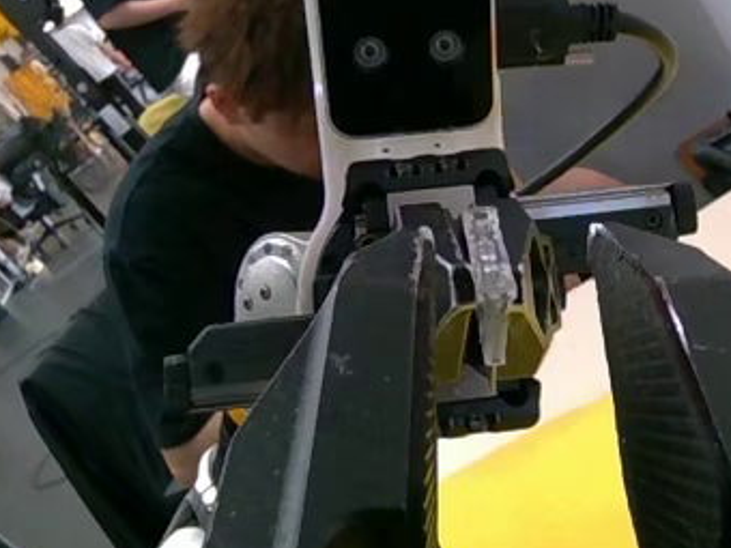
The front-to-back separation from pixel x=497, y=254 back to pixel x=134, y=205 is 77.6 centimeters.
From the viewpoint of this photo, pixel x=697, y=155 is 119.8 centimeters away.
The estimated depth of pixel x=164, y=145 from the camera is 90.8 centimeters.
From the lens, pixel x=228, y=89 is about 80.7 centimeters away.
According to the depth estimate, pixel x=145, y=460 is 106.9 centimeters from the camera.
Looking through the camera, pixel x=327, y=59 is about 20.4 centimeters away.
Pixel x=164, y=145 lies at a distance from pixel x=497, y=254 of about 83.0 centimeters.
